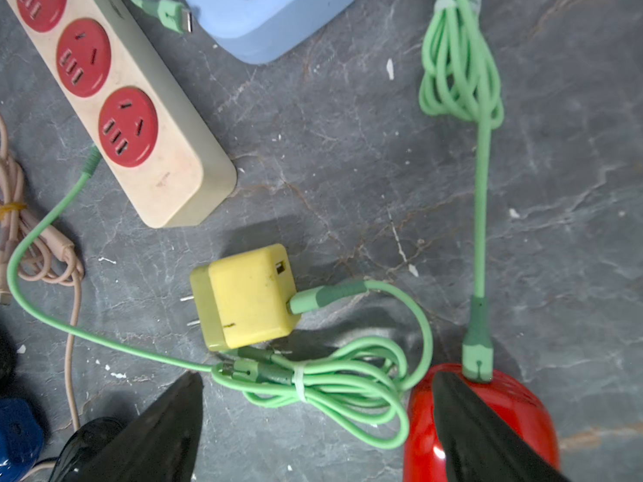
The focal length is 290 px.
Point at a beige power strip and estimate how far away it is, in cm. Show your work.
Pixel: (169, 163)
Edges: (72, 105), (156, 53)
Span in pixels = sqrt((156 - 72)^2 + (105 - 53)^2) = 99 px
Real span ≈ 5.2 cm
Distance from the camera = focal length * real span / span in pixels = 290 * 5.2 / 99 = 15.2 cm
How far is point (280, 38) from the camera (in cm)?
13.6
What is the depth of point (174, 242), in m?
0.179
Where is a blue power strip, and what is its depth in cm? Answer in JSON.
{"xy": [259, 4], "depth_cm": 12.2}
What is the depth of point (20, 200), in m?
0.204
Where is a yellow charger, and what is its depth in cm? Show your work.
Pixel: (245, 286)
Edges: (197, 310), (295, 286)
Span in pixels = sqrt((295 - 197)^2 + (310 - 286)^2) = 101 px
Real span ≈ 5.0 cm
Distance from the camera = focal length * real span / span in pixels = 290 * 5.0 / 101 = 14.4 cm
